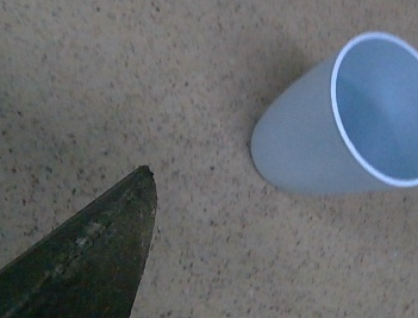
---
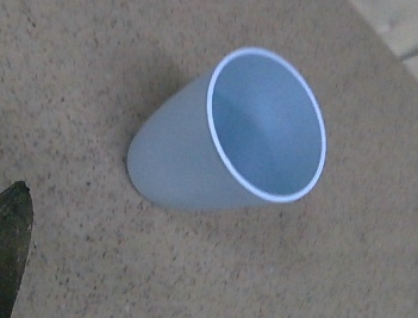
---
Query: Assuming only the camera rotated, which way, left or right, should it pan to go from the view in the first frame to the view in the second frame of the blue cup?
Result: right
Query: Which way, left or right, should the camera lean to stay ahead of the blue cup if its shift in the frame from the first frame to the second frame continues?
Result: left
